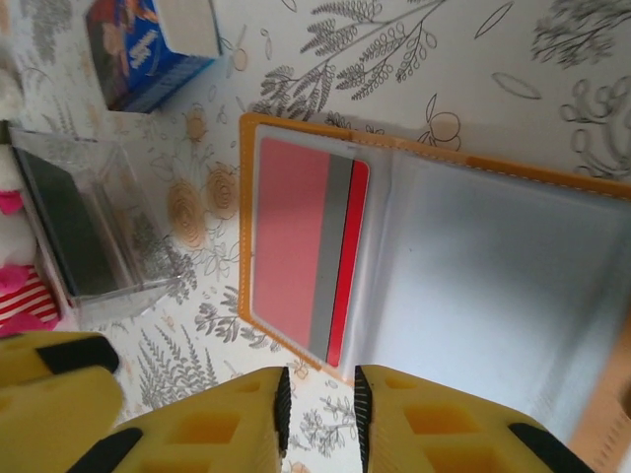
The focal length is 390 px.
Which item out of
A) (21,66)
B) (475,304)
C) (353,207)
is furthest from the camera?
(21,66)

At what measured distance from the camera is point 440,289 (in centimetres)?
12.0

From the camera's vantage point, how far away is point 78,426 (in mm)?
102

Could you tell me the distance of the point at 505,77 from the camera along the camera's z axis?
0.103m

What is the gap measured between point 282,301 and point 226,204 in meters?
0.062

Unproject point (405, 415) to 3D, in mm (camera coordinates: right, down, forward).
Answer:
(16, 32, 68)

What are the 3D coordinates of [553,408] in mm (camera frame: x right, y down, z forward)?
(65, 48, 106)

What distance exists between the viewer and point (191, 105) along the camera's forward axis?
0.199 m

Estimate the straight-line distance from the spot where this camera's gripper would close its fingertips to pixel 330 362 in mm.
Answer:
68

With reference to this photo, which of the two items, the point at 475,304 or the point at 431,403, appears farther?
the point at 475,304

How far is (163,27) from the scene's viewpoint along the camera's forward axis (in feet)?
0.500

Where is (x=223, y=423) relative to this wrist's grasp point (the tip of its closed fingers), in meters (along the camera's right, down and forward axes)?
(-0.019, -0.001, -0.023)

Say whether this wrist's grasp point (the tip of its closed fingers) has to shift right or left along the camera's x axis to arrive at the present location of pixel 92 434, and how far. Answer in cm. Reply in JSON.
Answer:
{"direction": "left", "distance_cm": 6.3}

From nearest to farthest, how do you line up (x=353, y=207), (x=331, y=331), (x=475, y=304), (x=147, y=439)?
(x=147, y=439), (x=475, y=304), (x=353, y=207), (x=331, y=331)

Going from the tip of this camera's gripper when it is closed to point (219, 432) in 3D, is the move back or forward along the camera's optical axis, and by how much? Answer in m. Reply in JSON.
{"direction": "back", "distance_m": 0.023}

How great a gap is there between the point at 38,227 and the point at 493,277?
0.691 feet

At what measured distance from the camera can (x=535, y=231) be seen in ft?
0.329

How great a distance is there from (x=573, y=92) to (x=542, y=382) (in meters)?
0.077

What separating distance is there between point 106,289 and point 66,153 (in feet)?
0.305

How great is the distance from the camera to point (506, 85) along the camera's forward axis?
10.4 centimetres

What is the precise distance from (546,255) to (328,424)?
133 mm

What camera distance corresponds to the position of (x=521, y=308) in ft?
0.347

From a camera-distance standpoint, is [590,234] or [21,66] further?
[21,66]

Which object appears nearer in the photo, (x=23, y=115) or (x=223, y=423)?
(x=223, y=423)

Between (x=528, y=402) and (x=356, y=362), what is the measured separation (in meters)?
0.061

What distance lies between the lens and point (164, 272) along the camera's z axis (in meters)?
0.262

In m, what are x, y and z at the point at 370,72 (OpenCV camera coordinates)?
(0.017, -0.055, 0.129)
